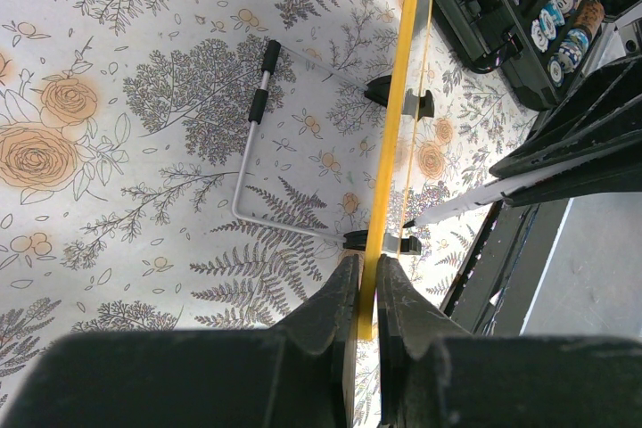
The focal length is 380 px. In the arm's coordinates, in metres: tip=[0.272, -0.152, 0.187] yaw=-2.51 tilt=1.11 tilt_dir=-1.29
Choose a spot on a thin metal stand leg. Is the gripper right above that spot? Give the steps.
Thin metal stand leg: pixel (253, 133)
Spot straight below the gripper: (240, 266)
Offset right in the image ≈ 0.003 m
Offset up in the image ≈ 0.104 m
Image right, in the arm's axes = (cos(yaw), sin(yaw)) = (cos(-2.51), sin(-2.51)) = (-0.807, -0.590)
Image up, in the arm's axes = (-sin(yaw), cos(yaw)) = (0.590, -0.807)
Move = offset right × image right + offset up × image up = 0.003 × (-0.807, -0.590) + 0.104 × (0.590, -0.807) = (0.059, -0.086) m
Goal = tip + move = (0.272, -0.152) + (0.059, -0.086) = (0.331, -0.238) m
Distance to move = √(0.059² + (-0.086)²) = 0.104 m
Lined up (within 0.02 m)? 0.104 ≥ 0.02, so no
